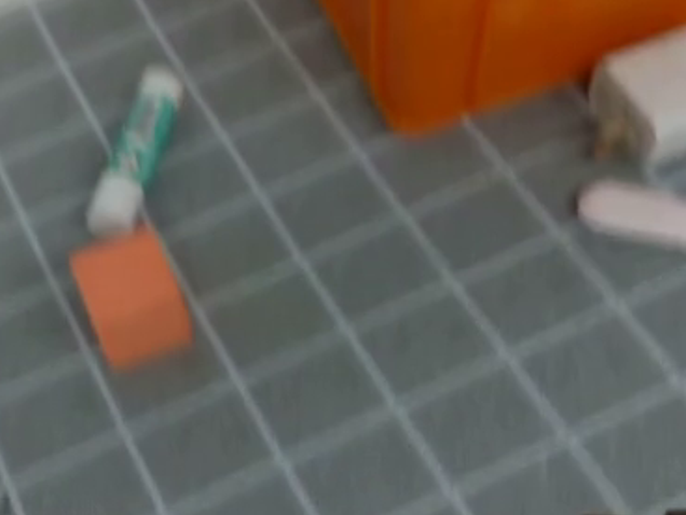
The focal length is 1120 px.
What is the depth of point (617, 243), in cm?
46.7
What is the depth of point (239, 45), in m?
0.55
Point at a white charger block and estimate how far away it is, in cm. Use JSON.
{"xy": [681, 92], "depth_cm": 47.0}
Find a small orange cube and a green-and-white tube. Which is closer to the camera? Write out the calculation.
Small orange cube: at (133, 299), depth ≈ 43.7 cm
Green-and-white tube: at (146, 131), depth ≈ 50.9 cm
Depths: 43.7 < 50.9
Answer: small orange cube
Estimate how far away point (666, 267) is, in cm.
45.7
